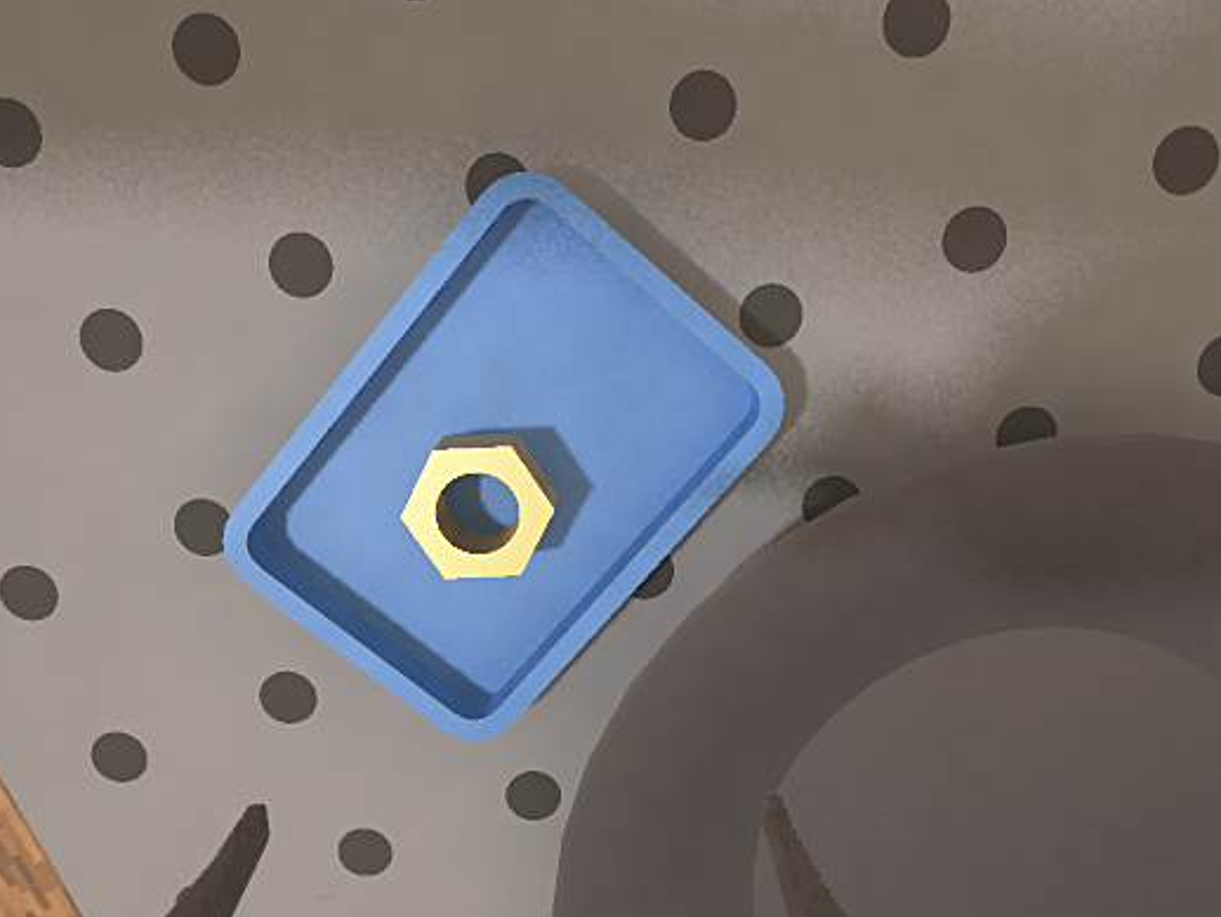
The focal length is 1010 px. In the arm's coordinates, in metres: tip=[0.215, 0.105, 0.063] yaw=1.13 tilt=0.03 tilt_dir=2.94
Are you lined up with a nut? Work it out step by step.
Nut: pixel (470, 545)
Going straight down, the gripper lands at: (553, 525)
Error right in the picture ≈ -0.020 m
Error up in the picture ≈ -0.002 m
Picture right, in the arm's axes = (cos(yaw), sin(yaw)) = (cos(1.13), sin(1.13)) = (0.427, 0.904)
Picture up, in the arm's axes = (-sin(yaw), cos(yaw)) = (-0.904, 0.427)
Move = error right × picture right + error up × picture up = -0.020 × (0.427, 0.904) + (-0.002) × (-0.904, 0.427) = (-0.007, -0.019) m
Target = tip + move = (0.215, 0.105) + (-0.007, -0.019) = (0.208, 0.086) m
Length of the move = √((-0.007)² + (-0.019)²) = 0.02025 m
Lined up (within 0.02 m)? 0.02025 ≥ 0.02, so no
